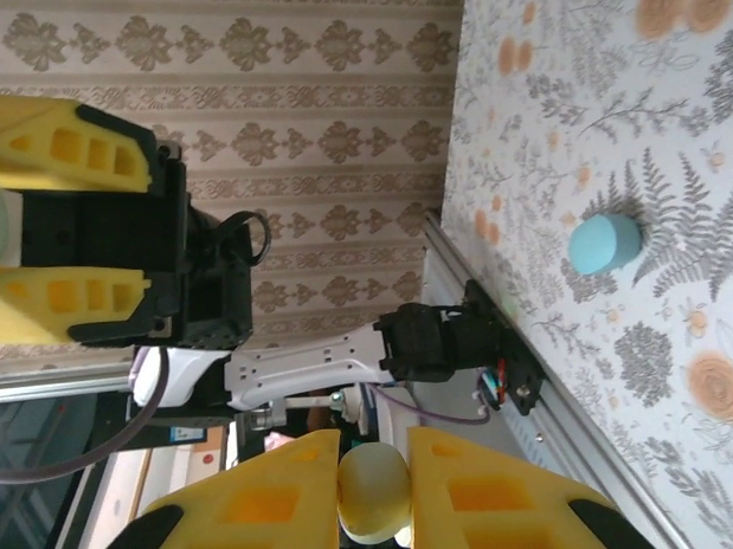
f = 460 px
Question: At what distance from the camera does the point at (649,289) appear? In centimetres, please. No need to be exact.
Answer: about 33 centimetres

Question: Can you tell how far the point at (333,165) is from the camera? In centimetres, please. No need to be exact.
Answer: about 76 centimetres

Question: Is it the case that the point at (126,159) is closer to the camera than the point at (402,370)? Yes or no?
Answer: yes

